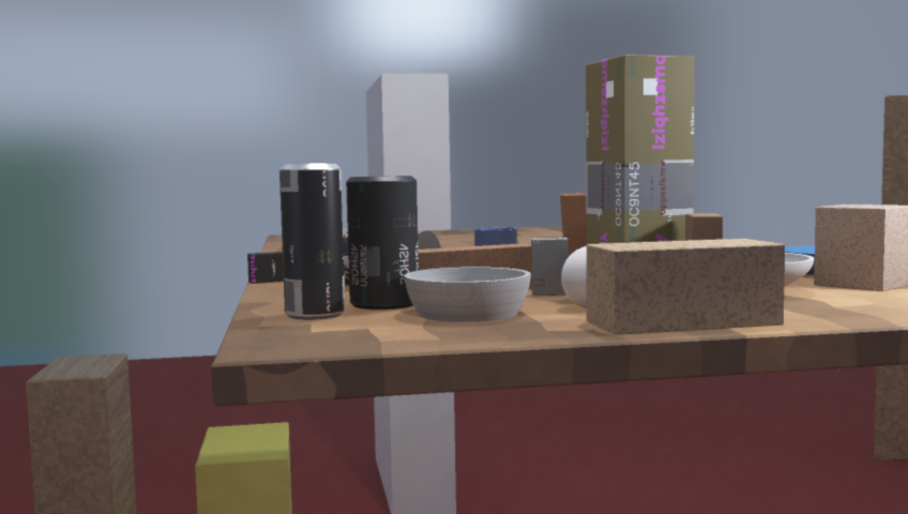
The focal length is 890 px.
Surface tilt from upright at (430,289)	9°
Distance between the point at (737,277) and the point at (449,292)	9.0 inches
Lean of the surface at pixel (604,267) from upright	0°
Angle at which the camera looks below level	6°
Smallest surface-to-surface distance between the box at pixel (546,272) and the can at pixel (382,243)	4.6 inches
